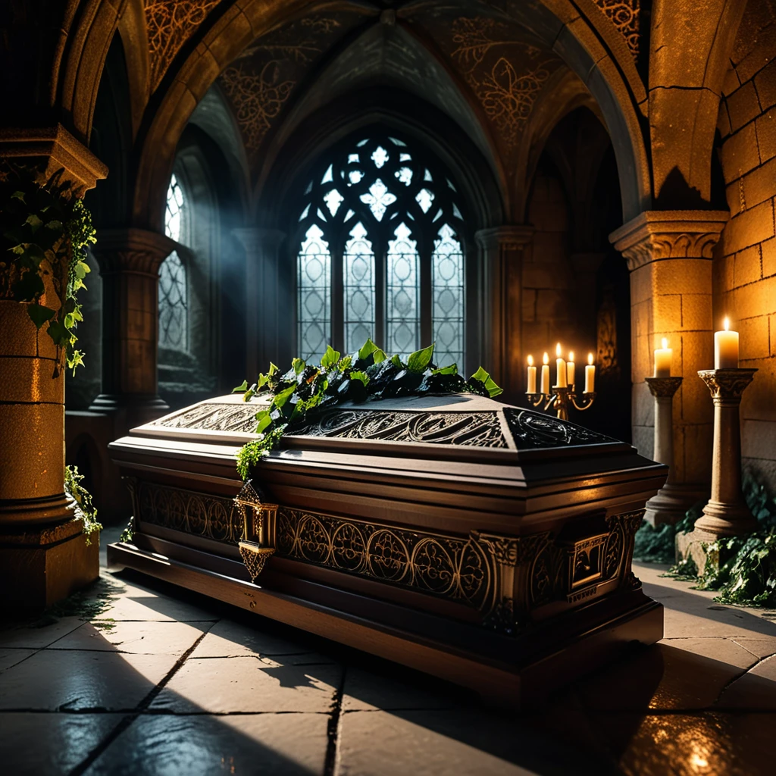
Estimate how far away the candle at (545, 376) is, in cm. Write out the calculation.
Opposite edges: (545, 352), (545, 395)
Actual size ~ 27.1 cm
Size in pixels = 395 - 352 = 43 px
Focal length ~ 630 px
Depth = focal length * actual size / size in pixels = 630 * 27.1 / 43 = 397.0 cm
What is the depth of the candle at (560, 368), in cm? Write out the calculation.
Opposite edges: (559, 342), (558, 387)
Actual size ~ 27.0 cm
Size in pixels = sqrt((559 - 558)**2 + (387 - 342)**2) = 45 px
Depth = focal length * actual size / size in pixels = 630 * 27.0 / 45 = 378.0 cm
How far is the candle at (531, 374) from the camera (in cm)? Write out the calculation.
Opposite edges: (531, 355), (531, 394)
Actual size ~ 26.2 cm
Size in pixels = 394 - 355 = 39 px
Depth = focal length * actual size / size in pixels = 630 * 26.2 / 39 = 423.2 cm
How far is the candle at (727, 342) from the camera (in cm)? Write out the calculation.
Opposite edges: (726, 316), (726, 368)
Actual size ~ 29.1 cm
Size in pixels = 368 - 316 = 52 px
Depth = focal length * actual size / size in pixels = 630 * 29.1 / 52 = 352.6 cm
